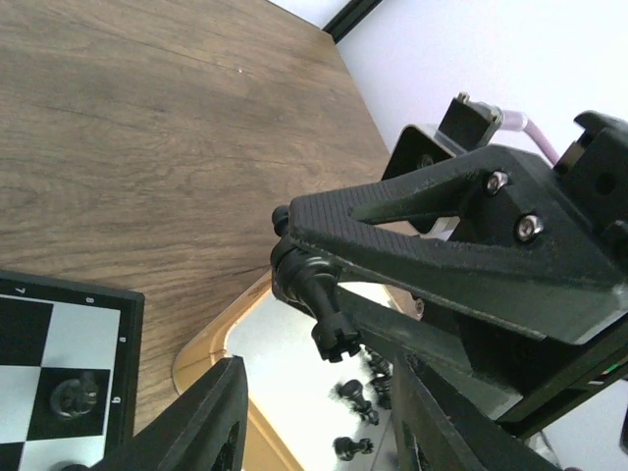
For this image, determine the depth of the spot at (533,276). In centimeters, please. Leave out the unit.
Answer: 8.6
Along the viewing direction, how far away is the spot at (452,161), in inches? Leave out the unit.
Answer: 4.8
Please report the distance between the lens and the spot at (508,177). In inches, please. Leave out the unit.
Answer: 4.6
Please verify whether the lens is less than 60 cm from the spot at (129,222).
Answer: yes
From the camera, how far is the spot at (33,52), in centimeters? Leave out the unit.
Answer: 26.7
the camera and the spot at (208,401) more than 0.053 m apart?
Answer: yes
